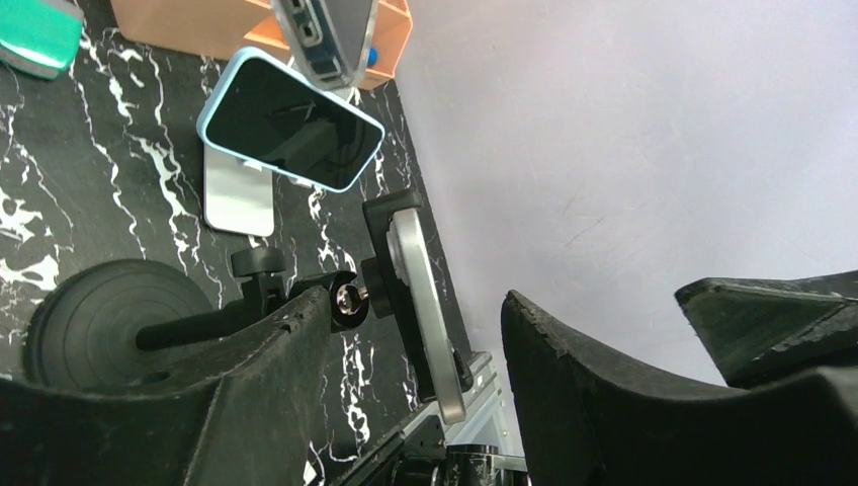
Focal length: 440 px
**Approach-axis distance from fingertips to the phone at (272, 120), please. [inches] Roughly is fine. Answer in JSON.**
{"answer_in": 8}

